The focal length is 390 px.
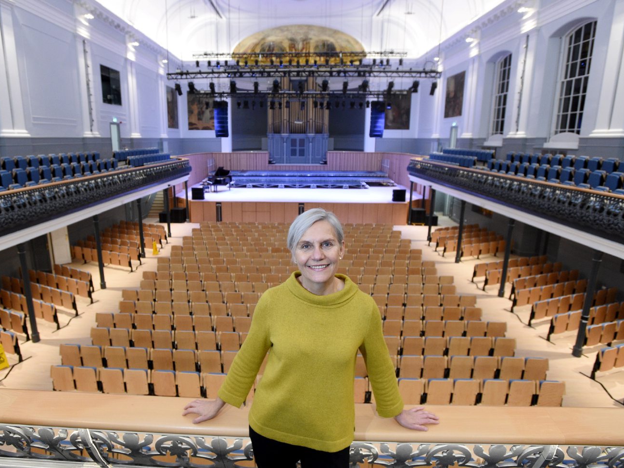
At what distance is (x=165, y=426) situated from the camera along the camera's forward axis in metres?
1.42

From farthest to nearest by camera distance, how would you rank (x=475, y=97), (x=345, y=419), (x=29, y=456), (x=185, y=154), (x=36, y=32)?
(x=185, y=154) → (x=475, y=97) → (x=36, y=32) → (x=29, y=456) → (x=345, y=419)

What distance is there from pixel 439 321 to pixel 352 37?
23125 mm

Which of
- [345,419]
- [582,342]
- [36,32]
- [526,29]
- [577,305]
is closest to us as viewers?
[345,419]

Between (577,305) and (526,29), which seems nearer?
(577,305)

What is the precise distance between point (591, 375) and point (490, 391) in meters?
2.96

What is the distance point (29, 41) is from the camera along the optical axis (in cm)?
1178

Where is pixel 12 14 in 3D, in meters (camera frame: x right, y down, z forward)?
(-8.67, -6.36, 11.10)

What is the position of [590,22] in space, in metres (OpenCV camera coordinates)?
(8.58, -6.52, 12.17)

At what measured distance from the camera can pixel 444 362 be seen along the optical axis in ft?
20.4

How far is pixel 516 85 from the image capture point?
1489 centimetres

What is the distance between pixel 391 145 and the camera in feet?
87.5

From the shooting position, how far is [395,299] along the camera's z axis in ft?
27.9

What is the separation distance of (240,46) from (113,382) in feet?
81.6

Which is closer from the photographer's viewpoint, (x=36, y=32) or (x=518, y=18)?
(x=36, y=32)

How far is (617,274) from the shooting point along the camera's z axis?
34.0ft

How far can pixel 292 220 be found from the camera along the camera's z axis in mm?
18095

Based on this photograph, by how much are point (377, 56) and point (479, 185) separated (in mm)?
16870

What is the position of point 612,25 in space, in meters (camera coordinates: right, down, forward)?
(8.17, -5.66, 10.73)

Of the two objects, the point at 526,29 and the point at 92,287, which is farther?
the point at 526,29

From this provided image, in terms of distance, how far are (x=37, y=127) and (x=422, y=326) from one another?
13.0 m

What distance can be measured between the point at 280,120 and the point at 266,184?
645 centimetres

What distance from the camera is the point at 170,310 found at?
7991 millimetres
